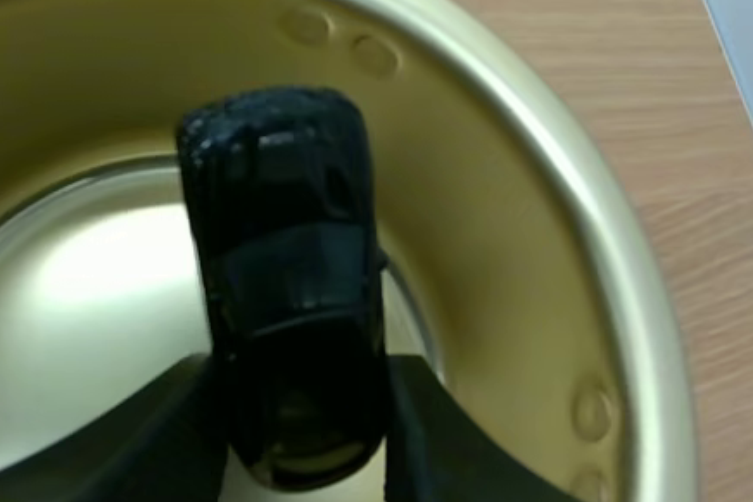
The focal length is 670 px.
Query: Would a 5.7 cm slot accommodate the small black car widthwise? (Y/N)
Result: Y
